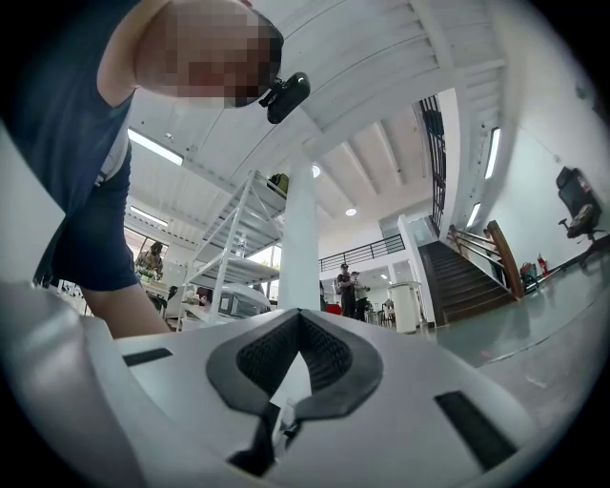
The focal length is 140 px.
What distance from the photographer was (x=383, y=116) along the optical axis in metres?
1.327

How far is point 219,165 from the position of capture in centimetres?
221.6

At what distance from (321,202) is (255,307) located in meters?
6.966

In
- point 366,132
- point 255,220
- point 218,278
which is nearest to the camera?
point 218,278

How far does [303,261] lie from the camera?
1105mm

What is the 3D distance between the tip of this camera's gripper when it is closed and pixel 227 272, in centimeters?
138.1

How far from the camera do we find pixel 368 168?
5798 millimetres

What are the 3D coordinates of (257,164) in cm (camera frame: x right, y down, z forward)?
(-80.7, -132.3, 226.5)

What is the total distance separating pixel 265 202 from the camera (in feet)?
5.516

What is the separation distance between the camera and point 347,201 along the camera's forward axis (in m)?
7.249

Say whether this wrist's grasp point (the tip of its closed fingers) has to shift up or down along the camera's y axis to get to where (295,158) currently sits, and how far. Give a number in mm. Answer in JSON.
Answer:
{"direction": "up", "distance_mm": 1191}

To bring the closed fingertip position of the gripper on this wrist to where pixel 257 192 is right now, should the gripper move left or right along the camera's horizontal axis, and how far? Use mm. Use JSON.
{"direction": "left", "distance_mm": 516}

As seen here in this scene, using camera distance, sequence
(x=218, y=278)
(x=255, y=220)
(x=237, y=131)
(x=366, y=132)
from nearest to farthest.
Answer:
(x=218, y=278)
(x=255, y=220)
(x=237, y=131)
(x=366, y=132)

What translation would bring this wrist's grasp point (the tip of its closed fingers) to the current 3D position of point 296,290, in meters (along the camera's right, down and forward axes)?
(-0.045, 0.292, 0.863)

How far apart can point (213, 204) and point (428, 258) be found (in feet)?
14.930

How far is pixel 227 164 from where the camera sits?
2.215m

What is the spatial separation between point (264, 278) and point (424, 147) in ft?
23.993

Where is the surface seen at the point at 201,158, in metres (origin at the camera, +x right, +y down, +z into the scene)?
(-1.833, -1.464, 2.043)

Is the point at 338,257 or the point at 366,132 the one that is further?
the point at 338,257

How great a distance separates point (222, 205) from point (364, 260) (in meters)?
6.168

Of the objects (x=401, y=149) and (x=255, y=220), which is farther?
(x=401, y=149)

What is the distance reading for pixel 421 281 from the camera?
1.878 m

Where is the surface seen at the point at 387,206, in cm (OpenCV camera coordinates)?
(424.7, -175.7, 667.7)

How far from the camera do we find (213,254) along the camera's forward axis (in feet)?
6.387

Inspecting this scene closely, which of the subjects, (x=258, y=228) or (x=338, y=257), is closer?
(x=258, y=228)

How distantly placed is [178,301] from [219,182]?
3778 mm

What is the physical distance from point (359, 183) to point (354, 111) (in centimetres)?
562.1
